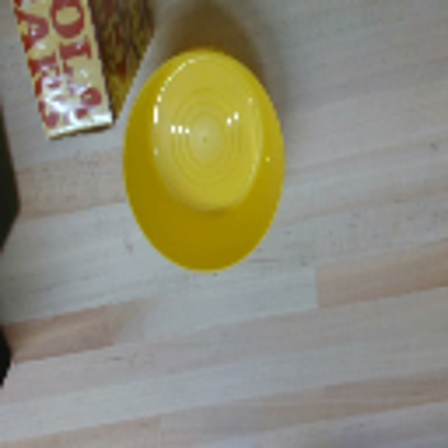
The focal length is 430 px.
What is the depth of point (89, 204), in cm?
35.1
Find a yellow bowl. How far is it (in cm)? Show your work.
Position in the image: (204, 155)
Opposite edges: (124, 161), (281, 161)
Span in pixels = 281 - 124 = 157 px
Actual span: about 11.3 cm
Distance = focal length * actual span / span in pixels = 430 * 11.3 / 157 = 30.9 cm
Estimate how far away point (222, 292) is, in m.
0.383
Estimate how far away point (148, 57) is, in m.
0.311
